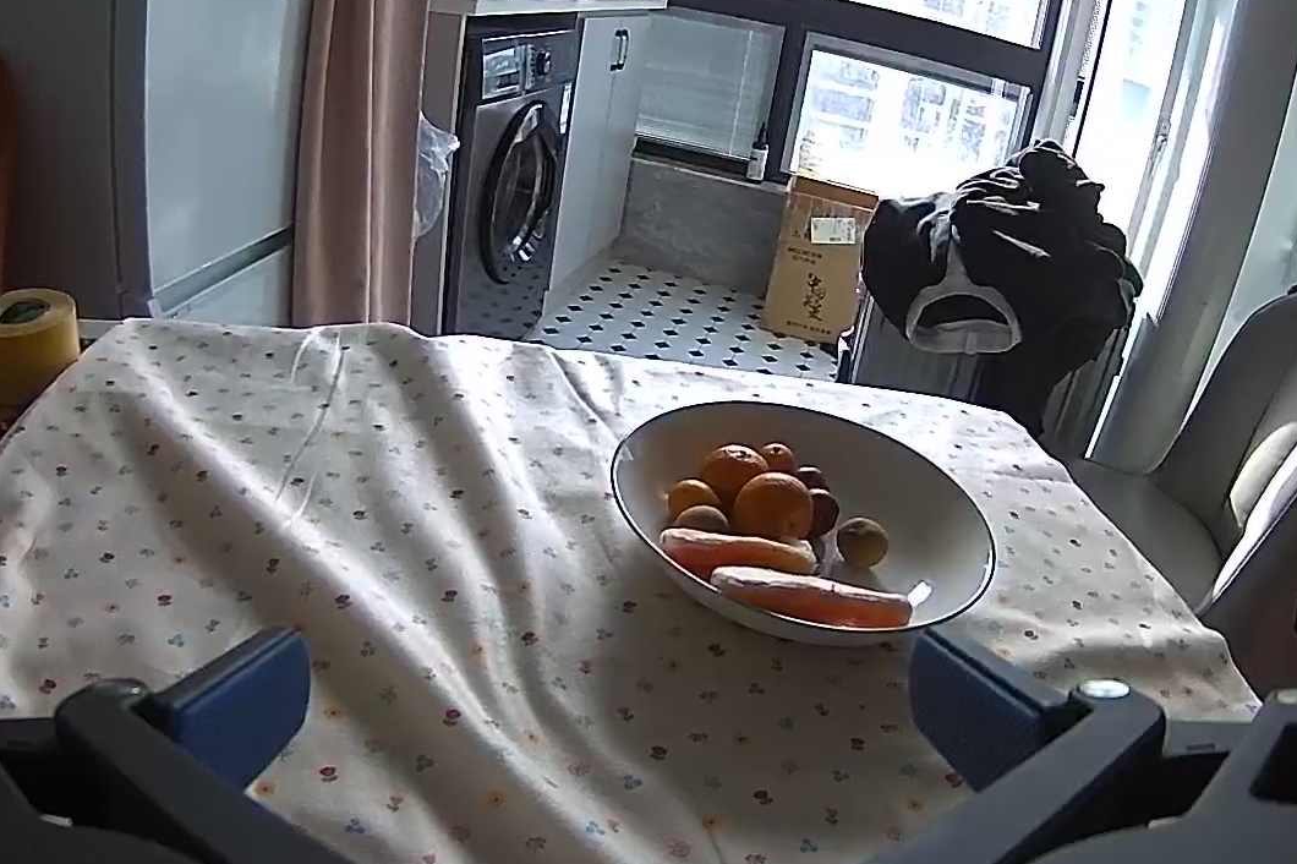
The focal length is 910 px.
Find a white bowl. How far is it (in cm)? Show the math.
Location: (940, 558)
Edge pixels: (611, 462), (985, 586)
Size in the image = sqrt((985 - 611)**2 + (586 - 462)**2) = 394 px
True size ~ 20.4 cm
Depth = focal length * true size / size in the image = 910 * 20.4 / 394 = 47.1 cm
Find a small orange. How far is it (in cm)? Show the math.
Location: (777, 508)
Edge pixels: (735, 499), (813, 512)
Size in the image = sqrt((813 - 735)**2 + (512 - 499)**2) = 79 px
True size ~ 4.0 cm
Depth = focal length * true size / size in the image = 910 * 4.0 / 79 = 46.1 cm
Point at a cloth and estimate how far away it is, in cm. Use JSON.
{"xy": [525, 701], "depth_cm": 36.3}
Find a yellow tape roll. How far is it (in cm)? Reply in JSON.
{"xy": [22, 337], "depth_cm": 48.2}
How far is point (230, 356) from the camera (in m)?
0.587
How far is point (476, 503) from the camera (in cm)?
47.8
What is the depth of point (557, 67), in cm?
207.5
